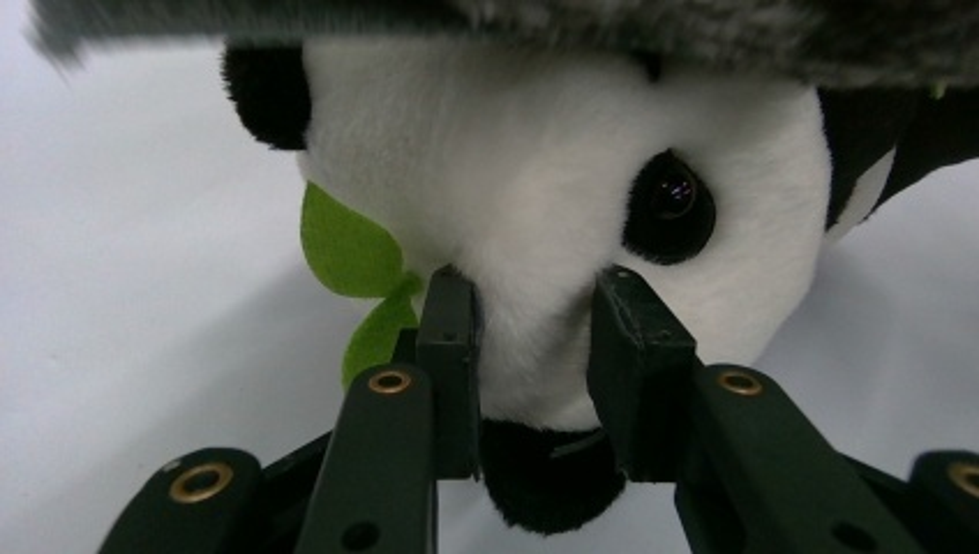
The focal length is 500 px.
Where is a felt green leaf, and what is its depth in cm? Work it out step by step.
Pixel: (352, 250)
Edges: (301, 223), (399, 285)
Size in pixels = √((399 - 301)² + (285 - 223)²) = 116 px
Actual size ≈ 2.5 cm
Depth = focal length · actual size / size in pixels = 500 · 2.5 / 116 = 10.8 cm
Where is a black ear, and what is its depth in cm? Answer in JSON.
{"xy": [273, 121], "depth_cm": 11.4}
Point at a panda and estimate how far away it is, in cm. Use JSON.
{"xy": [546, 165], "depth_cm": 10.7}
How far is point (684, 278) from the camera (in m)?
0.101
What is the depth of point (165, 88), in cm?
20.3
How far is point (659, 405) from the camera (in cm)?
7.4
